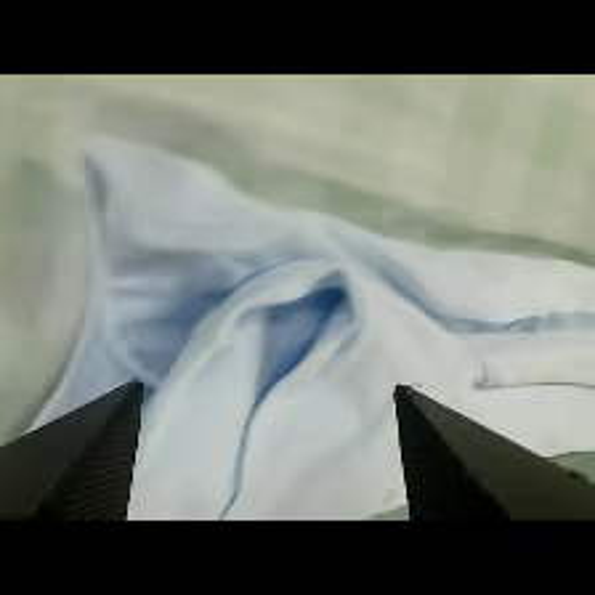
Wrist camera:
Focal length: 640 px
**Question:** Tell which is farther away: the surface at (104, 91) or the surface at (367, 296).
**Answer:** surface at (367, 296)

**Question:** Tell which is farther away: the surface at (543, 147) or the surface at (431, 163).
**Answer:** surface at (543, 147)

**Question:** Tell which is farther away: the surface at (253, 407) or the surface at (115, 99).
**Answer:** surface at (253, 407)

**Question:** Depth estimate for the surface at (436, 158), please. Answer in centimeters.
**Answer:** 32.2

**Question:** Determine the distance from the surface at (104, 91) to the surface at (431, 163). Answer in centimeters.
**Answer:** 17.4

